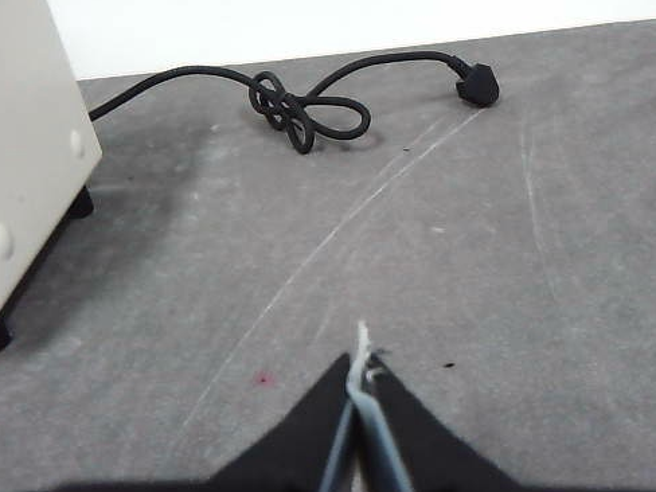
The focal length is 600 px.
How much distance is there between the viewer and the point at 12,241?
0.33 m

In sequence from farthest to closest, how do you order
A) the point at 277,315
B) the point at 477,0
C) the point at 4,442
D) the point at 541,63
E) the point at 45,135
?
the point at 477,0
the point at 541,63
the point at 45,135
the point at 277,315
the point at 4,442

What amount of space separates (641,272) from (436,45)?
461 mm

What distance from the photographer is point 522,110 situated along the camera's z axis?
51.7 centimetres

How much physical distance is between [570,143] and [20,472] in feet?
1.33

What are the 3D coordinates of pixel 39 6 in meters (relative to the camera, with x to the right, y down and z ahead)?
(-0.175, -0.146, 0.382)

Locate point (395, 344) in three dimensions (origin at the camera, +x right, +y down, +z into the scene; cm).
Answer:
(3.4, 4.9, 29.8)

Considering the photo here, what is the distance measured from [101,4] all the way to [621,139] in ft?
1.85

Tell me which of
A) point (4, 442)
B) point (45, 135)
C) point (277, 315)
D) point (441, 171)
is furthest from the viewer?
point (441, 171)

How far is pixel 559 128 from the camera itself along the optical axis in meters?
0.48

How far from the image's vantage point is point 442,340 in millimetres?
296

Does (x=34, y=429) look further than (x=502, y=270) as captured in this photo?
No

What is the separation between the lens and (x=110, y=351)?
0.32 m

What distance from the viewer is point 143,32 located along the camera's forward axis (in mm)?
709

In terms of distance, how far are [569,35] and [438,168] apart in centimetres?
34.4

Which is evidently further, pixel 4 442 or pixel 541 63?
pixel 541 63

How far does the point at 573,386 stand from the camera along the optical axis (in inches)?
10.27

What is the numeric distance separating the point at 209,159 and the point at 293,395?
28.2 centimetres

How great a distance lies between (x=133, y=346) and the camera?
323mm

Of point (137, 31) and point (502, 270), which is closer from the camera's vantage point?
point (502, 270)

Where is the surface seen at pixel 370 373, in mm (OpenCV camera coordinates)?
(8, 24, 114)

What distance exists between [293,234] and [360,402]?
29.3cm

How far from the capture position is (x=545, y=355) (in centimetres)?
27.8
